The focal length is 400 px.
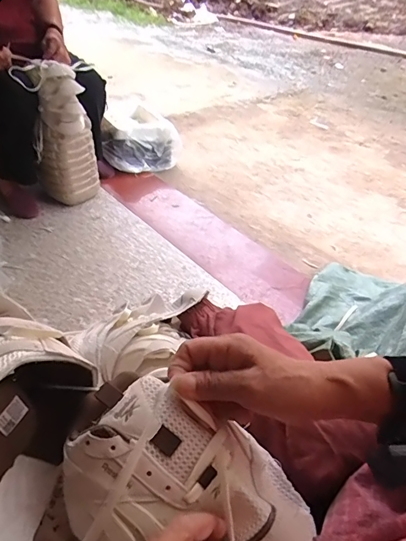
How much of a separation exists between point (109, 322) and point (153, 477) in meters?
0.291

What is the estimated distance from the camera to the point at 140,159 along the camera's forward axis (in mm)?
1642

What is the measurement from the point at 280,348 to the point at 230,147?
1697 millimetres

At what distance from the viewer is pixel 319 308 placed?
1066mm

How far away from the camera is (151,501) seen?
28.6 cm

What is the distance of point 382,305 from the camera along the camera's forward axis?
1.024m

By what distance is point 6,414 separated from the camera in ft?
1.043

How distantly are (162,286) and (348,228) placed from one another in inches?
31.51

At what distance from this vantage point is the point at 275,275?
1.215 metres

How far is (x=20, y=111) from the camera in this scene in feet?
4.146

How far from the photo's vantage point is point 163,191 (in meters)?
1.560

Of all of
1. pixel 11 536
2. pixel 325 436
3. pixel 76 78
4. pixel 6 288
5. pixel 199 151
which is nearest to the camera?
pixel 11 536

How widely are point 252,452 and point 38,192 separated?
1.359m

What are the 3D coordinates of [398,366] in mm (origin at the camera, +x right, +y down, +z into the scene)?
(155, 77, 318)

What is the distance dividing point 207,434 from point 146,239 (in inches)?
41.54

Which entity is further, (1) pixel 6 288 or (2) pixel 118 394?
(1) pixel 6 288

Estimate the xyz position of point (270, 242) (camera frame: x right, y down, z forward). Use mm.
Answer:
(229, -96, 1350)

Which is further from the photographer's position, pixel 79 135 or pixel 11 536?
pixel 79 135

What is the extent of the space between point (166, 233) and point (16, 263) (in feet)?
1.572

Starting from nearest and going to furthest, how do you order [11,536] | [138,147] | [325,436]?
[11,536] < [325,436] < [138,147]

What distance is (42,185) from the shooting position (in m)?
1.438

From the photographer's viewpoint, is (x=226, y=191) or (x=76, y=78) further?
(x=226, y=191)

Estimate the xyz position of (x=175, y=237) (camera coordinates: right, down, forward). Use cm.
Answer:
(-9.3, -11.0, 134.5)
